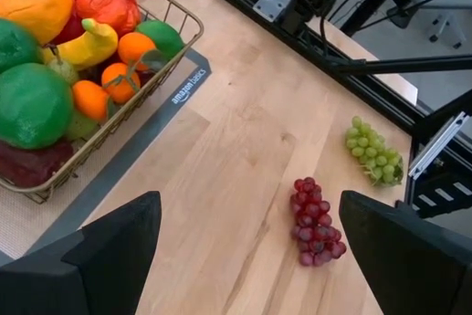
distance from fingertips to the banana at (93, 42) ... 0.29 m
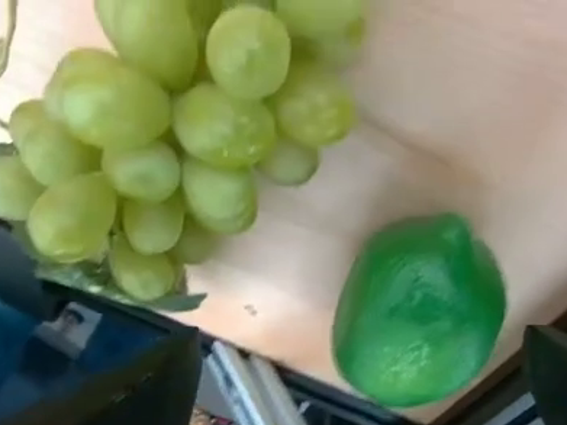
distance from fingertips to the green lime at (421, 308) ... 0.03 m
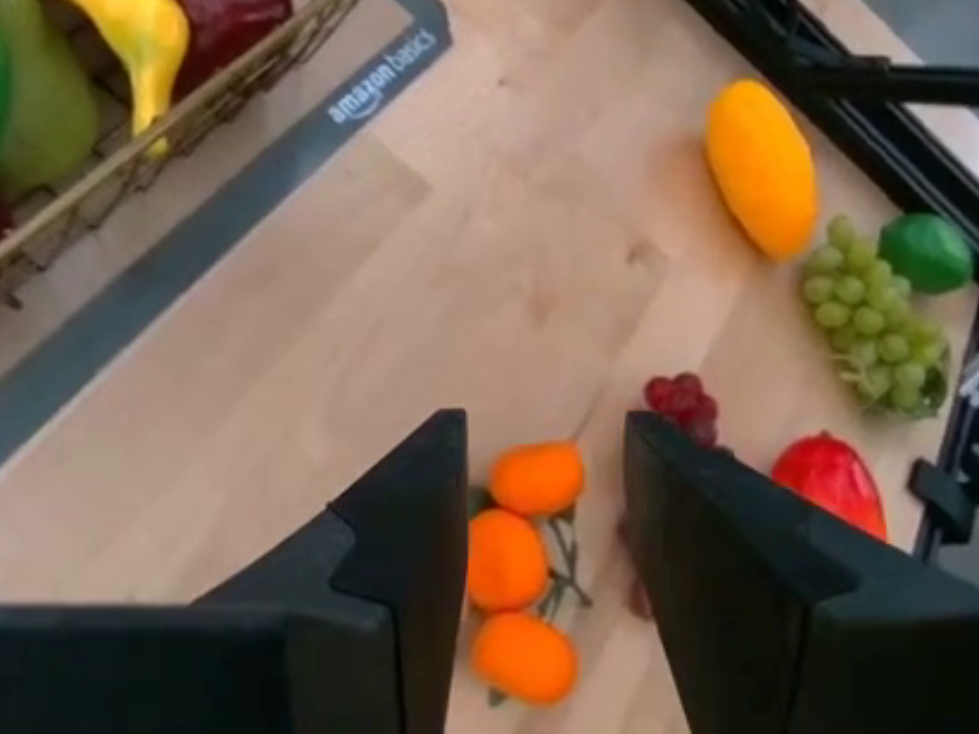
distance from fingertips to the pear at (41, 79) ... 0.27 m
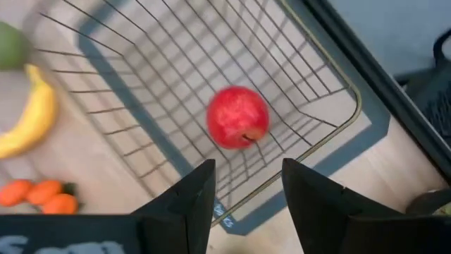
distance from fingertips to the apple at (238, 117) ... 0.16 m
